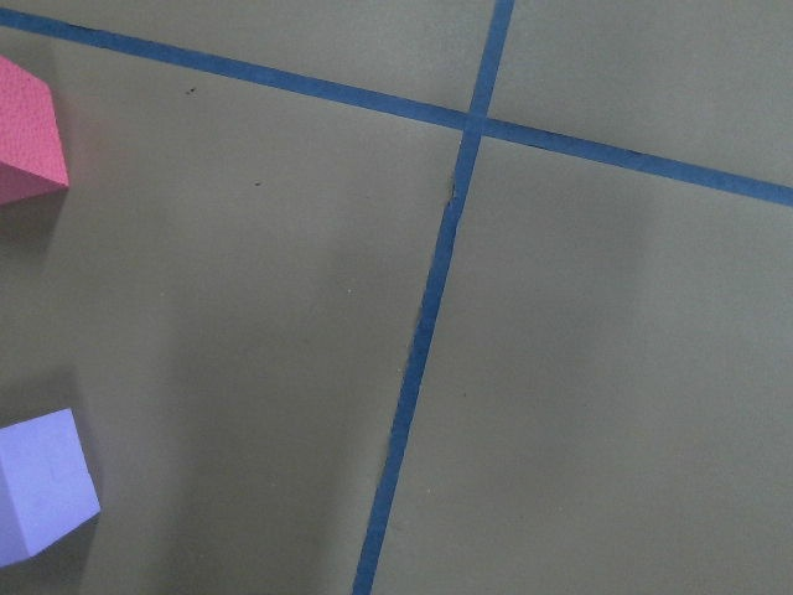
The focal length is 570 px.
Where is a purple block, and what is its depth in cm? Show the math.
Position in the image: (45, 491)
Opposite edges: (16, 424), (52, 544)
Size in pixels = sqrt((52 - 16)**2 + (544 - 424)**2) = 125 px
Physical size ~ 6.0 cm
Distance from the camera = focal length * physical size / size in pixels = 570 * 6.0 / 125 = 27.4 cm
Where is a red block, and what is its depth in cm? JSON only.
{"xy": [25, 136], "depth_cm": 29.5}
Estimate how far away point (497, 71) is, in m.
0.316
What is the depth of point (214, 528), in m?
0.314
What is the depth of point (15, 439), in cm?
27.1
